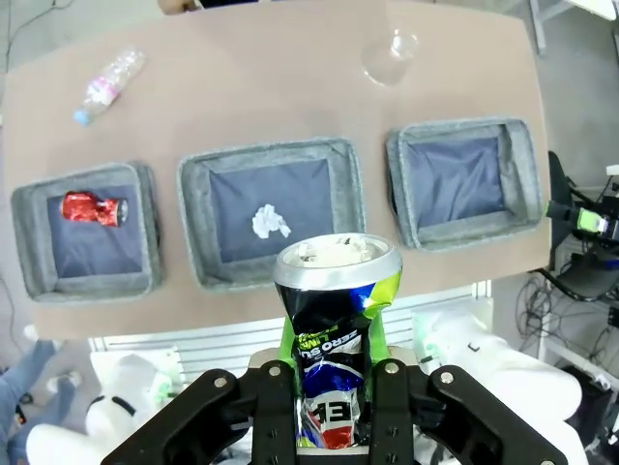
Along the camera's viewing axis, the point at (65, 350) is 1.424 meters out.
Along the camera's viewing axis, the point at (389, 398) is 0.093 meters out.
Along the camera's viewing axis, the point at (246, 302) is 0.631 meters out.
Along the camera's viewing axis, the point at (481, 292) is 0.857 meters out.
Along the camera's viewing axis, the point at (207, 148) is 0.582 meters out.
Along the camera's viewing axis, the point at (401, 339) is 0.843 meters out.
